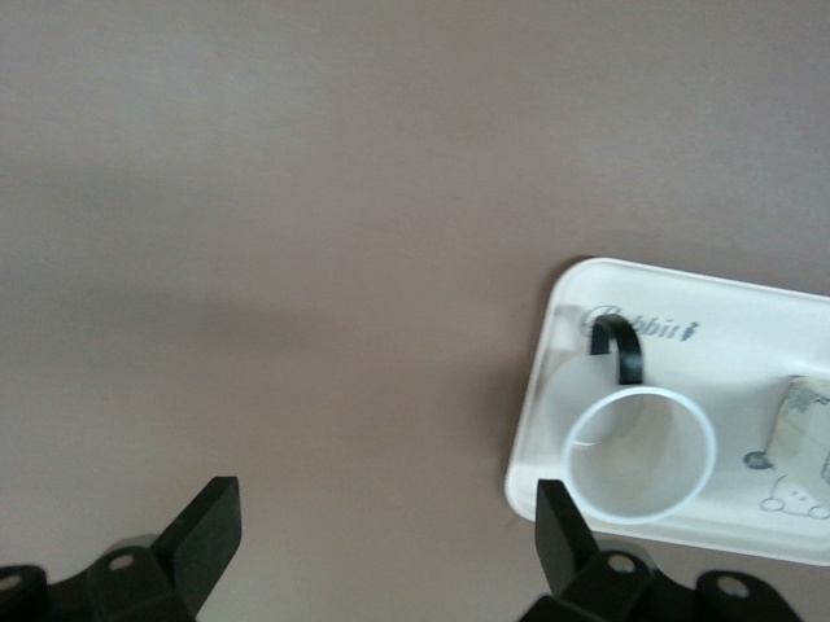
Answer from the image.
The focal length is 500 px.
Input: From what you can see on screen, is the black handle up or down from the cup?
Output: Up
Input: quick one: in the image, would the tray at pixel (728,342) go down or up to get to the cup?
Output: Down
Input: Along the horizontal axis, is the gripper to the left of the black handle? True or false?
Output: True
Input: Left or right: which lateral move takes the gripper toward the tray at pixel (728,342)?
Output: Right
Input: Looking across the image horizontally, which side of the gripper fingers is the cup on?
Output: Right
